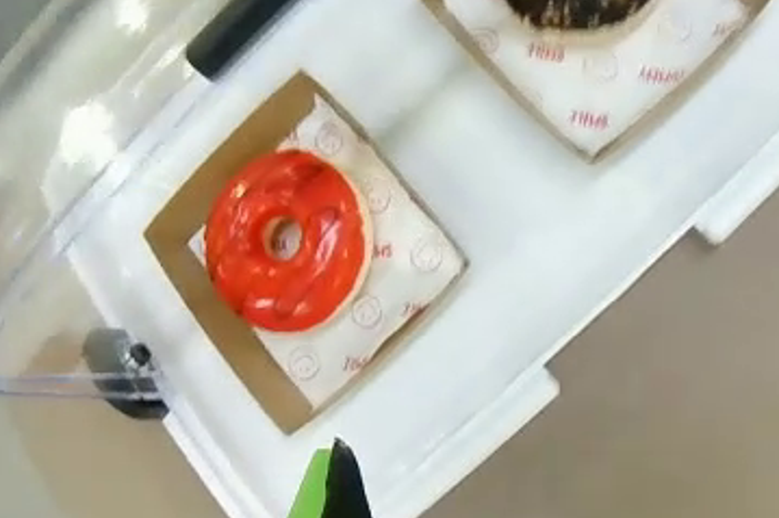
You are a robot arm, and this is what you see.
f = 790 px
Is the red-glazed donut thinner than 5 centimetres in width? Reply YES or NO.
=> NO
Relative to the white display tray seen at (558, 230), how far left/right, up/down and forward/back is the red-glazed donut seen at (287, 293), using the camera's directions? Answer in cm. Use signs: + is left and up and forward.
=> (13.4, -3.1, -1.1)
